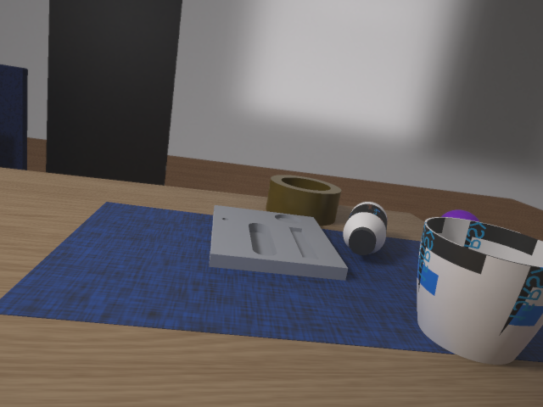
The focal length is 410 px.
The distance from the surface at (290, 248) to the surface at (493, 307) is 8.1 in.
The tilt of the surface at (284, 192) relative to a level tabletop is 90°.
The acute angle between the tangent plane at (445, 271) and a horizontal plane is 83°.
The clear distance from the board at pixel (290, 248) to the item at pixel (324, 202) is 0.2 in.
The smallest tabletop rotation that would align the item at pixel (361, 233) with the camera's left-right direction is 73°.
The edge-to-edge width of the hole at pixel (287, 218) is 1.4 in.
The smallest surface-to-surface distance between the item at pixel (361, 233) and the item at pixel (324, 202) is 1.3 in.
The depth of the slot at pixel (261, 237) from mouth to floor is 0.5 in.
